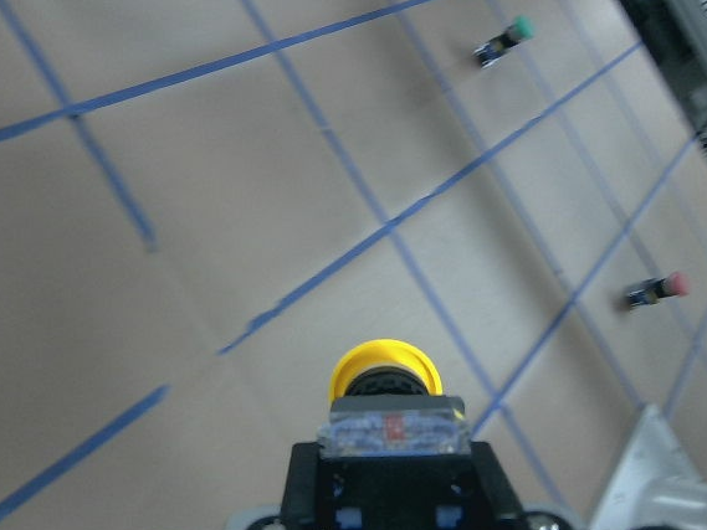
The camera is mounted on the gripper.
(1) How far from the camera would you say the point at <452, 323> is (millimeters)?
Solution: 600mm
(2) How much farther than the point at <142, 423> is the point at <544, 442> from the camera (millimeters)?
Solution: 195mm
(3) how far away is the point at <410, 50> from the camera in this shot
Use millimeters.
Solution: 684mm
